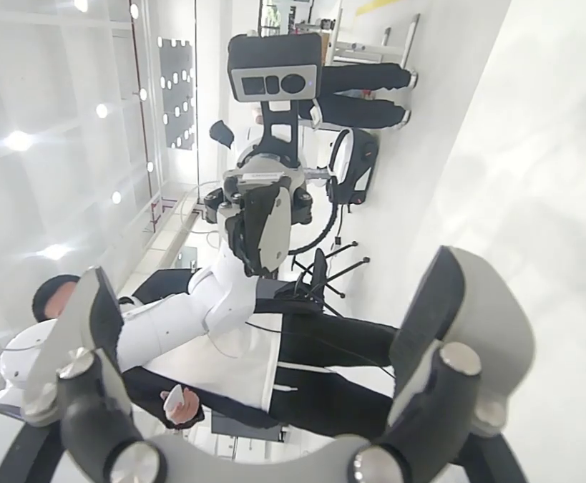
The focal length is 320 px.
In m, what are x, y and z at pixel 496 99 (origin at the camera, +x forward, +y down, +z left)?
(0.417, -0.171, -0.242)

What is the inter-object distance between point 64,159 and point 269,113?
16.486 ft

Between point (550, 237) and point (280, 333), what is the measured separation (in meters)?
0.91

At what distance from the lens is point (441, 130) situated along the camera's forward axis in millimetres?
1952

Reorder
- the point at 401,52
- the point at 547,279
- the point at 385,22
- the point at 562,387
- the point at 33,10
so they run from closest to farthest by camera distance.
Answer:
the point at 562,387
the point at 547,279
the point at 401,52
the point at 385,22
the point at 33,10

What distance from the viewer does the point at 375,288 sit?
8.624 ft

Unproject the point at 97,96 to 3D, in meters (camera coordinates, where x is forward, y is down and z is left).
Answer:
(4.506, -2.175, 2.944)

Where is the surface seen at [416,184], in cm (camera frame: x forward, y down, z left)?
(218.0, -37.1, -79.0)

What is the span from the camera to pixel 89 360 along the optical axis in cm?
7.4

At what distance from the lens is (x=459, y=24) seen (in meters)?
1.91

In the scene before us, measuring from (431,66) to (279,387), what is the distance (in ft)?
7.21

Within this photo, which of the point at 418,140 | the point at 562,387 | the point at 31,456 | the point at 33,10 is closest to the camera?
the point at 31,456

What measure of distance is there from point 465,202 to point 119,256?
19.818 feet

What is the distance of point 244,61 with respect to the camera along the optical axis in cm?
22.5

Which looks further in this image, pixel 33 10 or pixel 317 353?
pixel 33 10

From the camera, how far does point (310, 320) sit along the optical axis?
3.825ft

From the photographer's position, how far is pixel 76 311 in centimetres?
8.9

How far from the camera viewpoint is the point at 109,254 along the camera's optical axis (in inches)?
202.67

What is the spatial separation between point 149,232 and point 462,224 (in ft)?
21.36

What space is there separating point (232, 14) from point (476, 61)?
5.39 m

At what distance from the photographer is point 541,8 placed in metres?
0.37

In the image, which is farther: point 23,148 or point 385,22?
point 23,148

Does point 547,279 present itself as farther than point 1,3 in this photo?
No
